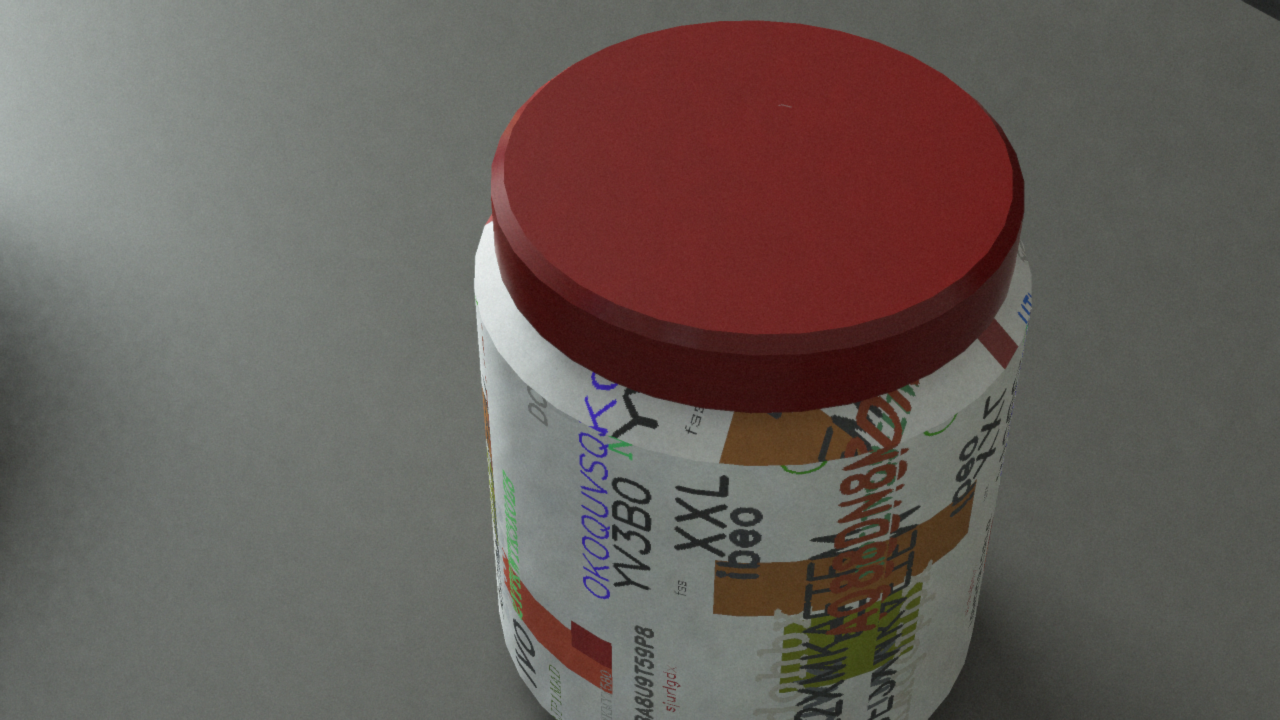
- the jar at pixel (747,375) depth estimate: 11 inches
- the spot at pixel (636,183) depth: 11 inches
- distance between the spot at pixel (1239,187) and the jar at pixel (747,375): 9 inches
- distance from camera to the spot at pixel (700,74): 12 inches
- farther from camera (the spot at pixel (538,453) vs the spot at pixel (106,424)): The spot at pixel (106,424)
